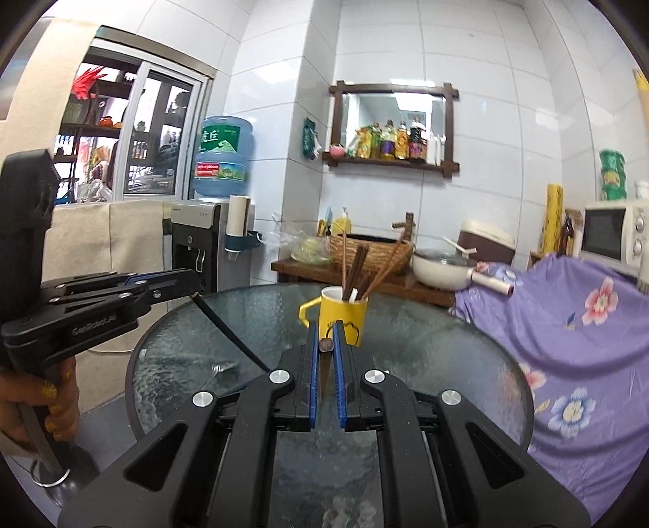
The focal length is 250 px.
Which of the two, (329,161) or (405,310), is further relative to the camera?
(329,161)

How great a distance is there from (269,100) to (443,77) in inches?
40.77

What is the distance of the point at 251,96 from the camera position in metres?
1.114

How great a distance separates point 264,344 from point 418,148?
1.153m

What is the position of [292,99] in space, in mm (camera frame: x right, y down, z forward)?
(-154, -793, 1031)

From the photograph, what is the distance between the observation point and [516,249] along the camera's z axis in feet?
3.547

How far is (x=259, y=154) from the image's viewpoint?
3.741ft

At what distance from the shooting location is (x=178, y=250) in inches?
42.39

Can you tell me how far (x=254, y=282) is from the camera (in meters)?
1.265

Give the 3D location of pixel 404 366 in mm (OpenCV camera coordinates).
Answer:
(146, 189, 409)

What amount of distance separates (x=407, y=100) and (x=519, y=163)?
0.749 m

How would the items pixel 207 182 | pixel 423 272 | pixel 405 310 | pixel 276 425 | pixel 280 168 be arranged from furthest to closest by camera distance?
pixel 280 168, pixel 207 182, pixel 423 272, pixel 405 310, pixel 276 425

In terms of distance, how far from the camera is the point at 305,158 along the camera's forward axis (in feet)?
4.065

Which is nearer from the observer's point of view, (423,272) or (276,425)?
(276,425)

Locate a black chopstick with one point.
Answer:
(229,330)

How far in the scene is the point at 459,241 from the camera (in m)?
1.082

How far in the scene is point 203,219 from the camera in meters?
0.955

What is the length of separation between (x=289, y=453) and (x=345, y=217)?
1.274 meters
